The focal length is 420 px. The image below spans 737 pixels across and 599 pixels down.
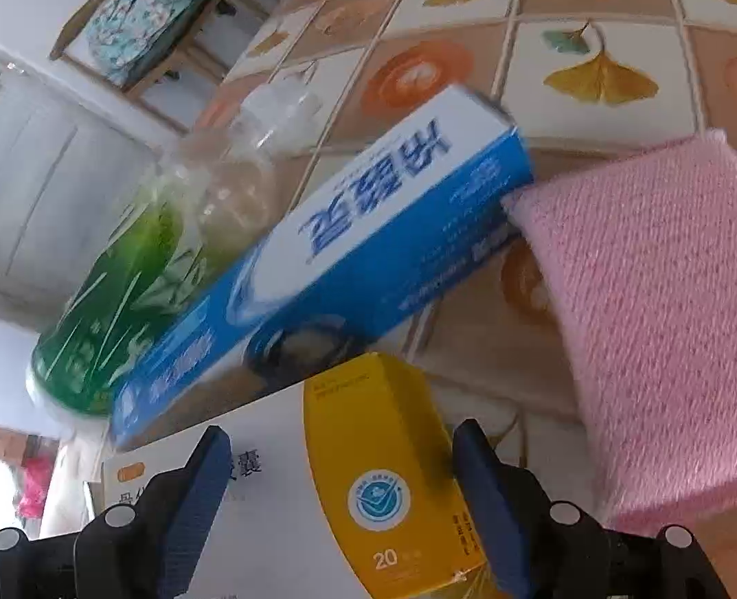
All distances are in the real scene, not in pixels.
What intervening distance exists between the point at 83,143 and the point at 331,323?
5.514ft

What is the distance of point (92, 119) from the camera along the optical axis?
1.272 meters

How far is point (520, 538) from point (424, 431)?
0.048 metres

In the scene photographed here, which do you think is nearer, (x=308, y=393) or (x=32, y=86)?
(x=308, y=393)

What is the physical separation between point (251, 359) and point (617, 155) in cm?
14.8

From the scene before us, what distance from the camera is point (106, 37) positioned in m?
0.956

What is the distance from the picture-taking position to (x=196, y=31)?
93.4cm

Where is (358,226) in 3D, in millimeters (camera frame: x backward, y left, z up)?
(-118, 3, 21)

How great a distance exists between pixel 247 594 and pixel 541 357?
0.110 m

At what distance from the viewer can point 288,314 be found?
12.7 cm

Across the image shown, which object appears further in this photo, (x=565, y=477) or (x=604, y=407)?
(x=565, y=477)

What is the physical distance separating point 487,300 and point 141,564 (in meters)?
0.121

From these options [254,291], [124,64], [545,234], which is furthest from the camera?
[124,64]

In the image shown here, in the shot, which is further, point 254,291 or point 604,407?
point 254,291

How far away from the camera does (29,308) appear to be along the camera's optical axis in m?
1.249

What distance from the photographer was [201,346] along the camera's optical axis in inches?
5.53

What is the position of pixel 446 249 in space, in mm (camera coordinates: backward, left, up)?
(-129, -24, 15)

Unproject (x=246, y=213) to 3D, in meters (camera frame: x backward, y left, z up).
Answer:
(-0.198, 0.059, 0.042)

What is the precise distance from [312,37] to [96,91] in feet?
4.421

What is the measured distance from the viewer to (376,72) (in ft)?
0.717

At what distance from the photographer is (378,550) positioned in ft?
0.302

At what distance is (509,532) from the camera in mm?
68

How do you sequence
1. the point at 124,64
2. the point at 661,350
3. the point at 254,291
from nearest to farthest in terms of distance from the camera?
the point at 661,350 < the point at 254,291 < the point at 124,64
